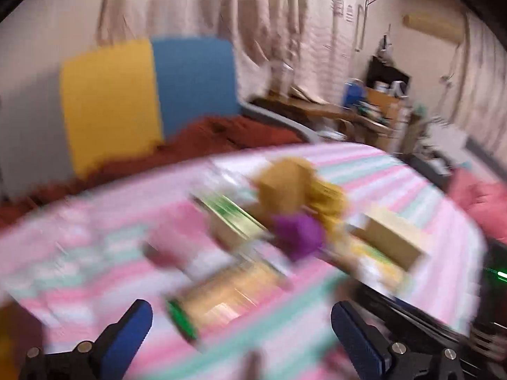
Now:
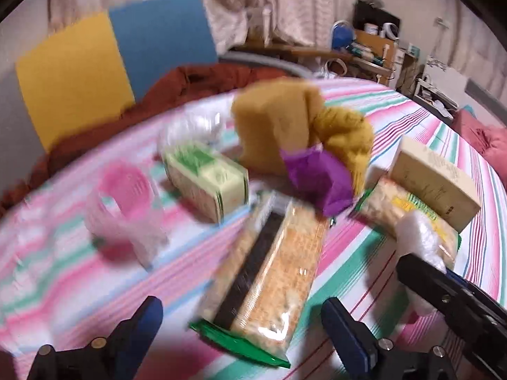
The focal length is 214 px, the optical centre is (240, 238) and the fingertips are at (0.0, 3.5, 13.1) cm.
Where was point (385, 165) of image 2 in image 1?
[356, 221]
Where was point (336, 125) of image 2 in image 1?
[319, 196]
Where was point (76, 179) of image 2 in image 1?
[121, 197]
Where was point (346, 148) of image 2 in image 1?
[323, 212]
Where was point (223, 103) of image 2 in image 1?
[242, 165]
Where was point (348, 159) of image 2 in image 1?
[325, 219]
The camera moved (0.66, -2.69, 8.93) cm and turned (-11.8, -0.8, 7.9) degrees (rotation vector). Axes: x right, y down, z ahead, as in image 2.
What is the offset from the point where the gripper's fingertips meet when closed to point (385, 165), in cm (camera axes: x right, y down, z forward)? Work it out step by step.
In image 1: (356, 221)
Lens distortion: too large to triangulate
Estimated depth ~ 18.3 cm
Right of the camera ~ 15.6 cm
Down from the camera ~ -7.8 cm
Offset = (right, down, depth) - fingertips = (15.6, -7.8, 18.3) - (0.0, 3.5, 13.1) = (15.6, -11.3, 5.2) cm
Between the fingers? no
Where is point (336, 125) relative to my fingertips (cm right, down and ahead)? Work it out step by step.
In image 1: (319, 196)
Lens distortion: too large to triangulate
Estimated depth ~ 13.8 cm
Right of the camera ~ 7.4 cm
Down from the camera ~ -8.8 cm
Offset = (right, down, depth) - fingertips = (7.4, -8.8, 13.8) - (0.0, 3.5, 13.1) = (7.4, -12.3, 0.7) cm
Between the fingers? no
